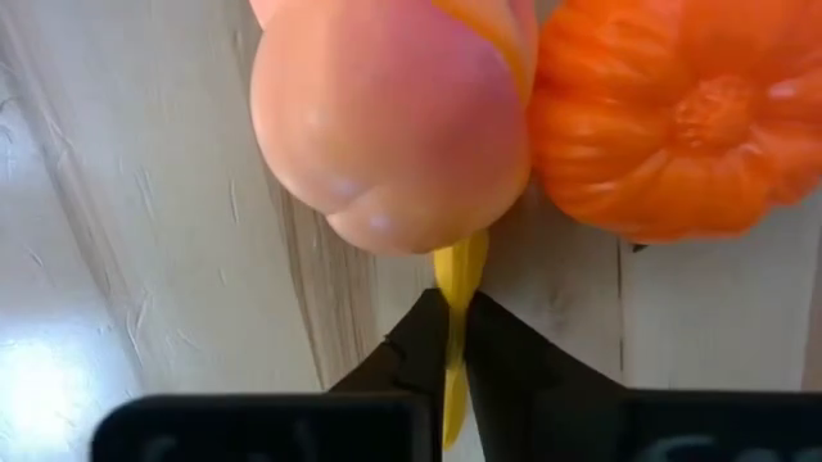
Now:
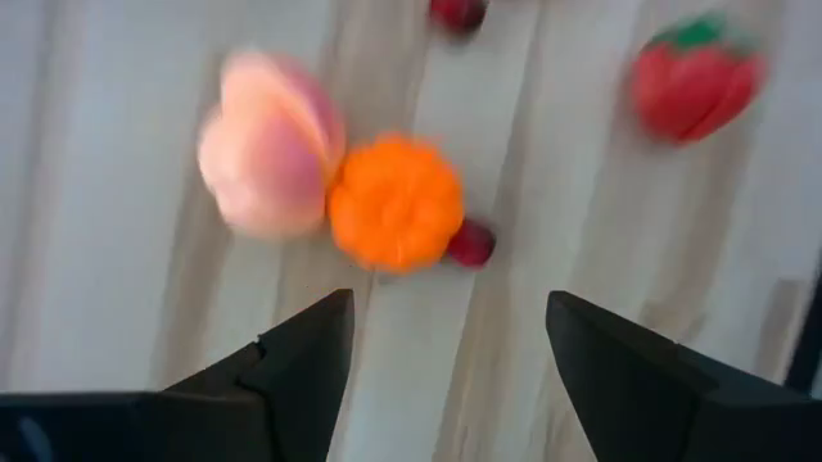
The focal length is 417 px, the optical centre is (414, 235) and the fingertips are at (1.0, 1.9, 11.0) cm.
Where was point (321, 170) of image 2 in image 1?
[513, 71]
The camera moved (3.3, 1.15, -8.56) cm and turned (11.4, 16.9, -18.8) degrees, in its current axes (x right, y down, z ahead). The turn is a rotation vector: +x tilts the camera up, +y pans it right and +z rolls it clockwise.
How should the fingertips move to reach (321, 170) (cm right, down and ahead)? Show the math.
Match in image 1: (513, 71)
Lens distortion: small
Corrected for the turn = (513, 71) rotated by (-11.4, -16.9, 18.8) degrees = (419, 182)
Disparity in x = 419 - 321 = 98 px
Pixels from centre = 419 - 414 = 5 px
Depth = (focal length * move right - pixels from centre * move ahead) / disparity = (417 * 3.3 - 5 * (-8.56)) / 98 = (1376.1 - (-42.8)) / 98 = 1418.9 / 98 = 14.5 cm
Right of the camera = (x - centre x) * depth / focal length = (321 - 414) * 14.5 / 417 = -3.2 cm
Down from the camera = (y - centre y) * depth / focal length = (170 - 235) * 14.5 / 417 = -2.3 cm
Offset = (right, down, depth) - fingertips = (-3.2, -2.3, 14.5) - (1.0, 1.9, 11.0) = (-4.2, -4.2, 3.5) cm
If I closed now, would that point be between the fingertips? no
